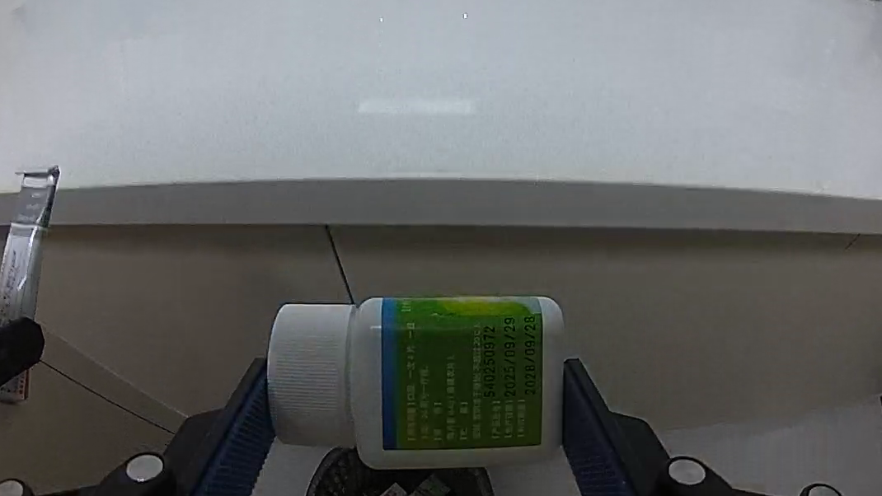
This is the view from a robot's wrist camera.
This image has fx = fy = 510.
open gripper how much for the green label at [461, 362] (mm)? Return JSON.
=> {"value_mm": 33}
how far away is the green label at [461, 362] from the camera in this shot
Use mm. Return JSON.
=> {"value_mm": 102}
